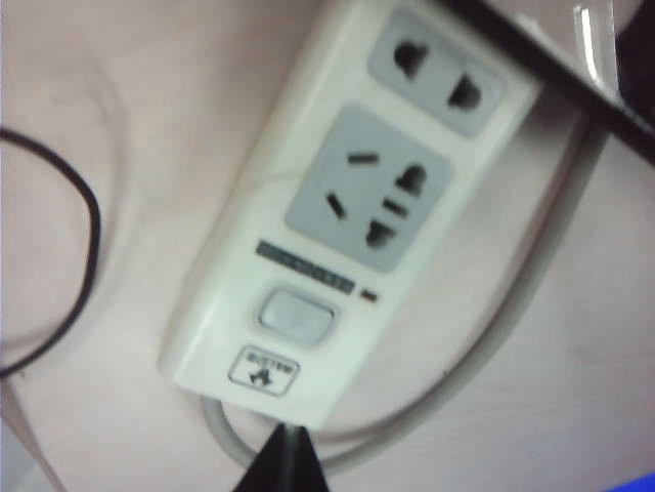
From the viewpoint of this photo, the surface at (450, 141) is 11.9 cm away.
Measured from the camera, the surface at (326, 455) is 19.5 cm away.
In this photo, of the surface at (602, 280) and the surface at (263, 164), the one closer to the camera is the surface at (263, 164).
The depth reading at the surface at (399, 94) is 11.2 cm.
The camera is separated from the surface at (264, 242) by 12.0 cm.
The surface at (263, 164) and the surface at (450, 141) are 4.8 cm apart.
